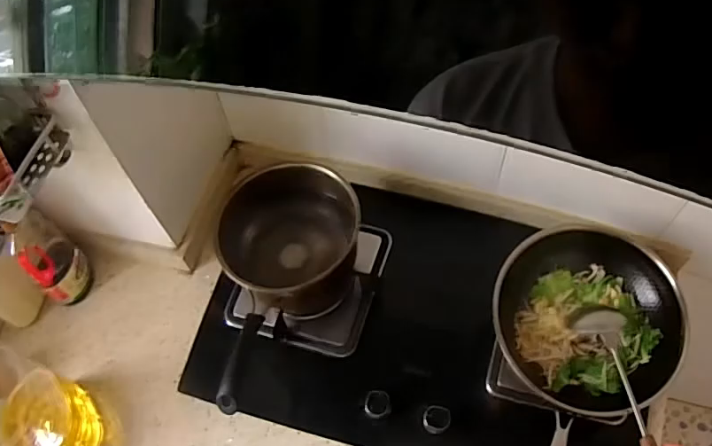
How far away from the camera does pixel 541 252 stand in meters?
0.79

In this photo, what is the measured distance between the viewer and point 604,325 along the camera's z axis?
0.71m

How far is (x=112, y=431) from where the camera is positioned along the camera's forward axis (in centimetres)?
83.2

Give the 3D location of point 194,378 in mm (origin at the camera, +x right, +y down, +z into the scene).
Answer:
(-275, 242, 855)

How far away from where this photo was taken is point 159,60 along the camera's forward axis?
1403 millimetres

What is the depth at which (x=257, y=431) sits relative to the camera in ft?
2.65

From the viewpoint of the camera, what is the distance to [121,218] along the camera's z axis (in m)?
0.86

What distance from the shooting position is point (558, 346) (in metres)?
0.74

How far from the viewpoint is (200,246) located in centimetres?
98.8

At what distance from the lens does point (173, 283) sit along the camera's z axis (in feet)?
3.21

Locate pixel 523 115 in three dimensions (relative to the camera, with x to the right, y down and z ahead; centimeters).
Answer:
(13.6, -9.3, 43.8)

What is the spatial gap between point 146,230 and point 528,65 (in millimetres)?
672

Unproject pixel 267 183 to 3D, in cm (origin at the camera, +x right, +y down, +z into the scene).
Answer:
(-14.3, -6.5, 87.3)
